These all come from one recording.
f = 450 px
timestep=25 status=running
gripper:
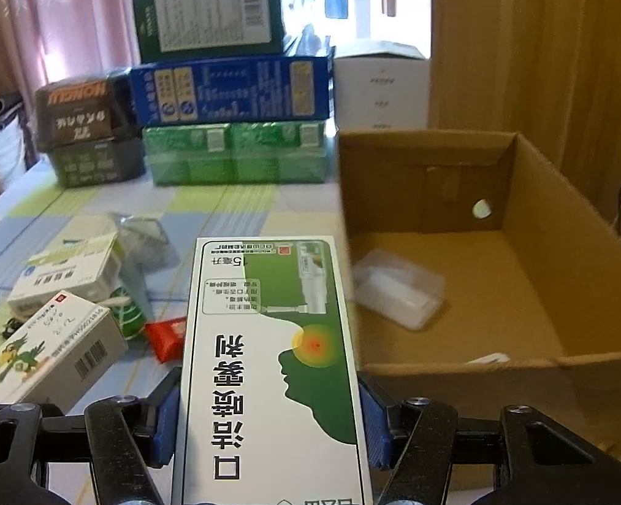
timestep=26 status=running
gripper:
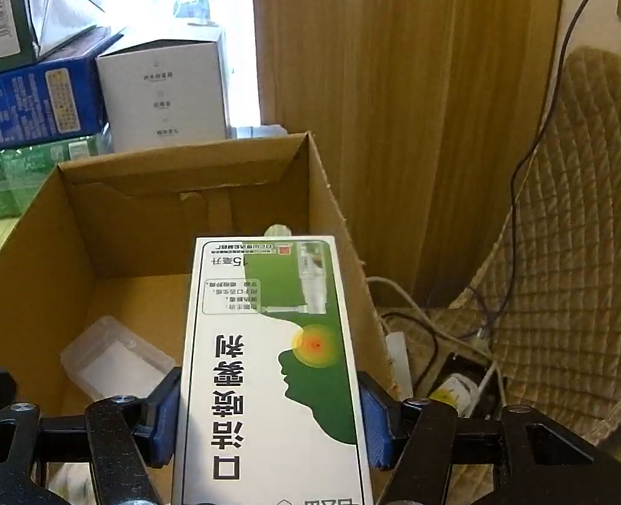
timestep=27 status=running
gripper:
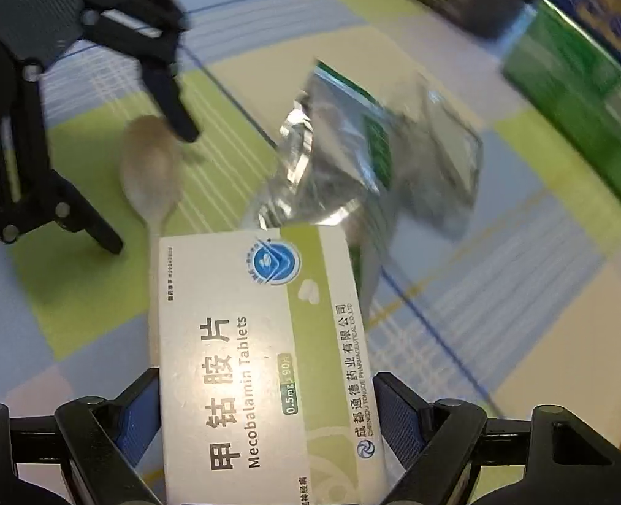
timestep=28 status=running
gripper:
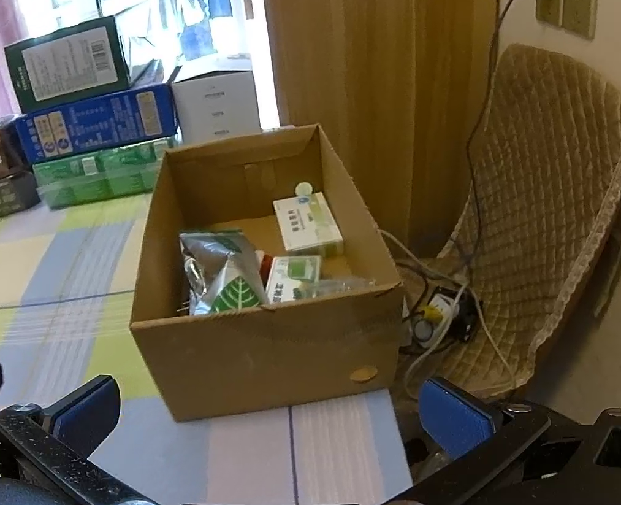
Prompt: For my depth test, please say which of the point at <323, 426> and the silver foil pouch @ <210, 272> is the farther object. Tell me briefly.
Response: The silver foil pouch @ <210, 272> is farther.

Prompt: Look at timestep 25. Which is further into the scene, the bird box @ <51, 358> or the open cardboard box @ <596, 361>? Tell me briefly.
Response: The open cardboard box sits farther back.

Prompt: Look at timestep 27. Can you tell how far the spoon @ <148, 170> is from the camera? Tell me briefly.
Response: Close to 230 millimeters.

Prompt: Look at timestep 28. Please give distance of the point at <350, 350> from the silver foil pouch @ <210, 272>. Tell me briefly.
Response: That's roughly 168 millimeters.

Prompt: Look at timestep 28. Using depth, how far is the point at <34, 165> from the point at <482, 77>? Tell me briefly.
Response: 903 millimeters or so.

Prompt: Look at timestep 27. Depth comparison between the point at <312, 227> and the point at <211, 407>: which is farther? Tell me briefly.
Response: The point at <312, 227> lies farther out.

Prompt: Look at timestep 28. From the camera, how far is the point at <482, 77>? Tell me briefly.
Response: The point at <482, 77> sits about 903 millimeters away.

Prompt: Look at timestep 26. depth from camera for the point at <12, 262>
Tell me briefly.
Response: Close to 242 millimeters.

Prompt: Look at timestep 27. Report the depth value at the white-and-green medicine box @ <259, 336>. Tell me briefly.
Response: Estimated at 131 millimeters.

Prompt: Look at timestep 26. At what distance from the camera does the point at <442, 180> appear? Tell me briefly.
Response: I'd say 762 millimeters.

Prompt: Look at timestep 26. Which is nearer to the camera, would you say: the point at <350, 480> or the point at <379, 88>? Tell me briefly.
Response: The closer one is the point at <350, 480>.

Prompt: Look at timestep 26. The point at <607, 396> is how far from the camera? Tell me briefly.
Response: Depth: 460 millimeters.

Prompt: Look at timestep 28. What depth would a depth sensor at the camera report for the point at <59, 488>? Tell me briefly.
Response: The point at <59, 488> sits about 56 millimeters away.

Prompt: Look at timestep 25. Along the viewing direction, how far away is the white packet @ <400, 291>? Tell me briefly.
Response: About 411 millimeters from the camera.

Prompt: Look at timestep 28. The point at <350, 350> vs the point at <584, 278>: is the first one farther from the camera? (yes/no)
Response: no

